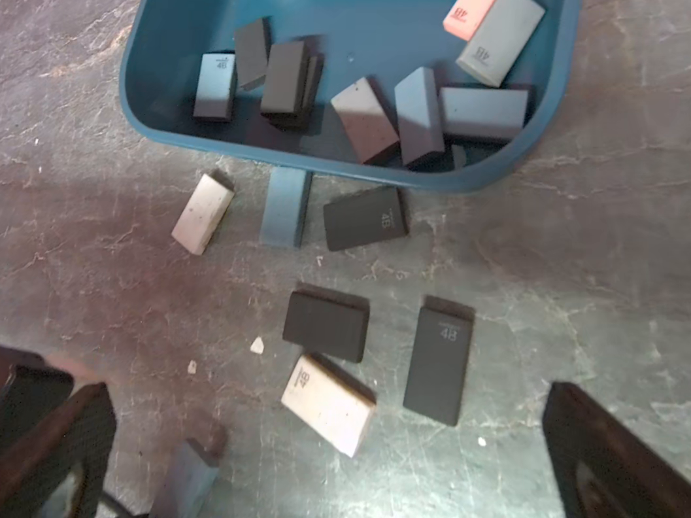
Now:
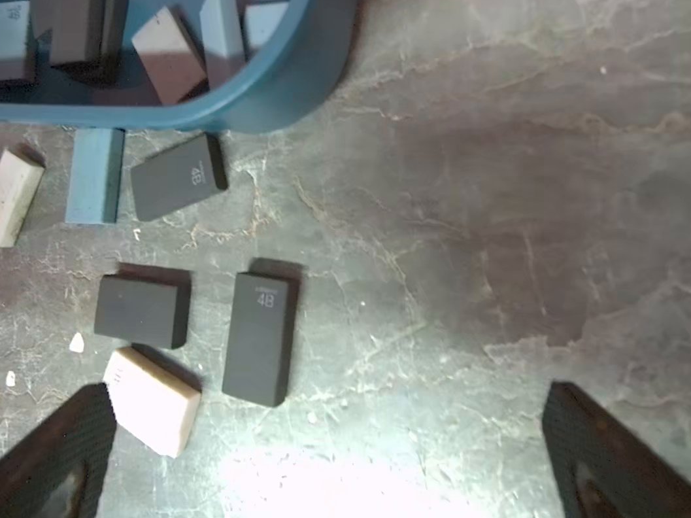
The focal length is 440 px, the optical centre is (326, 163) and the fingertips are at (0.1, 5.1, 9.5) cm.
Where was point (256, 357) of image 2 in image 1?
[439, 382]
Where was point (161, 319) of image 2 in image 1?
[347, 336]
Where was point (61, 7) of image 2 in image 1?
[272, 66]
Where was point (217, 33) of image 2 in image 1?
[419, 108]
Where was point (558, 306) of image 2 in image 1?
out of view
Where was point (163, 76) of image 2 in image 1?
[360, 134]
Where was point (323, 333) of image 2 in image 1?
[495, 370]
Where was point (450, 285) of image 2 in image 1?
[620, 346]
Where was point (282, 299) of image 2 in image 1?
[464, 335]
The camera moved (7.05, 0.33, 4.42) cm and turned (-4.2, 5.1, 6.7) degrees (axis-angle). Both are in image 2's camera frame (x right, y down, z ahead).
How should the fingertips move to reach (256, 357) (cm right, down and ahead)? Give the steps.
In image 1: (439, 382)
Lens distortion: small
With the camera's turn undone = (439, 382) rotated by (4.2, -5.1, -6.7) degrees = (417, 328)
Parallax in x = 417 - 256 = 161 px
Pixels from centre = 417 - 326 = 91 px
Depth = (focal length * move right - pixels from centre * move ahead) / parallax = (440 * 7.05 - 91 * 4.42) / 161 = (3102 - 402.22) / 161 = 2699.78 / 161 = 16.8 cm
Right of the camera ≈ -2.7 cm
Down from the camera ≈ 6.9 cm
From the fingertips = (right, down, depth) - fingertips = (-2.7, 6.9, 16.8) - (0.1, 5.1, 9.5) = (-2.8, 1.8, 7.3) cm
Between the fingers? no
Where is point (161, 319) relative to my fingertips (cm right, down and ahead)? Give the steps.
In image 1: (347, 336)
Lens distortion: small
With the camera's turn undone = (347, 336) rotated by (4.2, -5.1, -6.7) degrees = (325, 298)
Parallax in x = 325 - 161 = 164 px
Pixels from centre = 325 - 326 = -1 px
Depth = (focal length * move right - pixels from centre * move ahead) / parallax = (440 * 7.05 - (-1) * 4.42) / 164 = (3102 - (-4.42)) / 164 = 3106.42 / 164 = 18.9 cm
Right of the camera ≈ -7.1 cm
Down from the camera ≈ 6.3 cm
From the fingertips = (right, down, depth) - fingertips = (-7.1, 6.3, 18.9) - (0.1, 5.1, 9.5) = (-7.2, 1.2, 9.4) cm
Between the fingers? no
